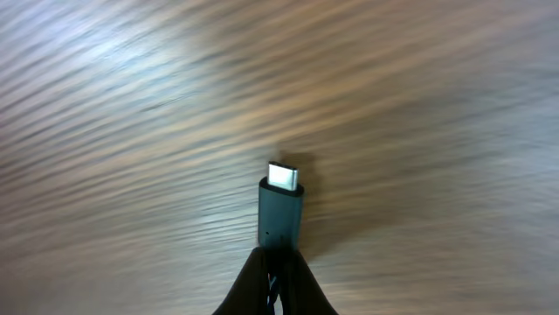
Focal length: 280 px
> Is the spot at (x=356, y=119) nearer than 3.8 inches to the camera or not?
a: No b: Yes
b
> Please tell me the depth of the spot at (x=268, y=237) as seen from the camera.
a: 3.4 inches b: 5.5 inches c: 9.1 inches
a
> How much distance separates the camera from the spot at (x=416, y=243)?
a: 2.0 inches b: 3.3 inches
b
